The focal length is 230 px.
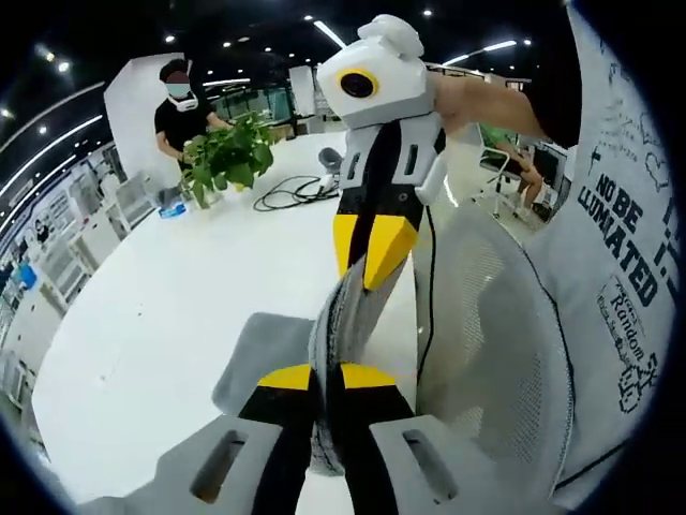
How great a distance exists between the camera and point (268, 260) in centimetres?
48.8

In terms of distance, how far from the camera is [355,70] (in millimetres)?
110

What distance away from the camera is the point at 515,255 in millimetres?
214

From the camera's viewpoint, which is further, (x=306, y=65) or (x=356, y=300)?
(x=306, y=65)

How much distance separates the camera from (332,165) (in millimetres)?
779

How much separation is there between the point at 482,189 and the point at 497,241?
2661 millimetres

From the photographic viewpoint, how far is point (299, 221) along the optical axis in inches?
23.48

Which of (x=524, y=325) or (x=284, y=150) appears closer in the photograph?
(x=524, y=325)

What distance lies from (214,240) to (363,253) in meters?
0.557

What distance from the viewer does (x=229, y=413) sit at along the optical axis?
24.4 centimetres

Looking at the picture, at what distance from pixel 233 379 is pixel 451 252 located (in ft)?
1.297

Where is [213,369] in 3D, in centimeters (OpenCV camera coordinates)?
(-19.6, 17.6, 29.8)

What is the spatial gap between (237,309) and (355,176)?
13.32 inches

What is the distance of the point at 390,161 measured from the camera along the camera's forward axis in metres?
0.169

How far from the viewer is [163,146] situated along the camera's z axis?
1.094 m

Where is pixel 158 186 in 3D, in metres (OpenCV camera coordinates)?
(-2.248, -0.944, 2.117)

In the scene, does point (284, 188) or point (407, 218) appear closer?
point (407, 218)

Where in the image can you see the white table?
[138, 323]
